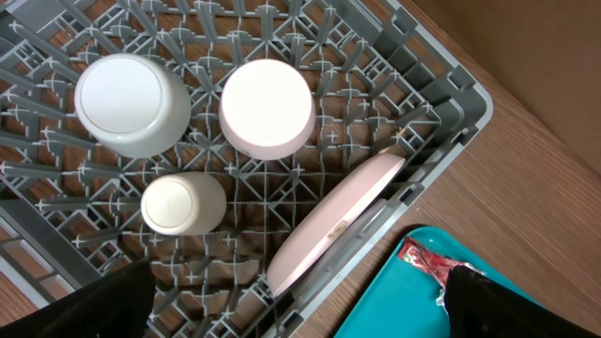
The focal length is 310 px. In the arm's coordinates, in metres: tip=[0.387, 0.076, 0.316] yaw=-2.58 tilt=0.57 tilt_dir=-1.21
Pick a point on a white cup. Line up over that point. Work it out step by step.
White cup: pixel (132, 97)
Where the gripper would land: (269, 218)
Gap right in the picture ≈ -0.147 m
Gap up in the picture ≈ 0.128 m
Picture right, in the arm's axes = (cos(yaw), sin(yaw)) = (cos(-2.58), sin(-2.58)) = (-0.846, -0.533)
Picture up, in the arm's axes = (-sin(yaw), cos(yaw)) = (0.533, -0.846)
Move = gap right × picture right + gap up × picture up = -0.147 × (-0.846, -0.533) + 0.128 × (0.533, -0.846) = (0.193, -0.030) m
New position = tip + move = (0.387, 0.076) + (0.193, -0.030) = (0.580, 0.046) m
Length of the move = √(0.193² + (-0.030)²) = 0.195 m
Lined up to begin with (within 0.02 m)? 0.195 ≥ 0.02, so no
